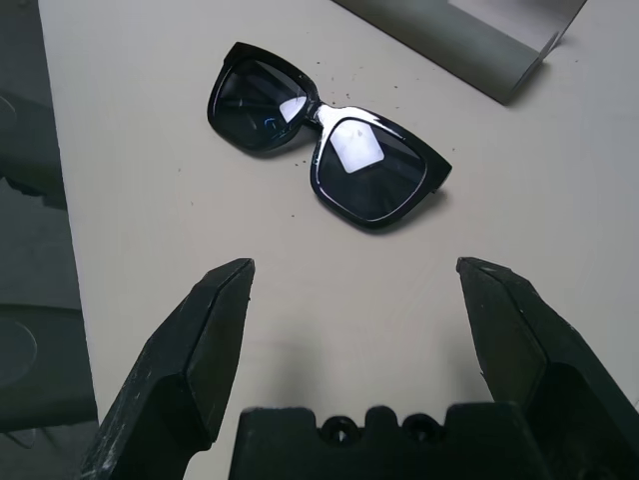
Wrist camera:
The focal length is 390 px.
1. Next, the distance between pixel (36,294) and pixel (208,256). In centimetres, please. Tell me briefly.
The vector from pixel (36,294) to pixel (208,256) has a length of 112.1 centimeters.
2. How far off is pixel (245,375) from whoever took this picture? In centimetres, please. Tell me briefly.
Pixel (245,375) has a depth from the camera of 15.9 centimeters.
3. i need the depth for pixel (519,381)
In centimetres, please. Tell me briefly.
The z-distance from the camera to pixel (519,381) is 8.5 centimeters.
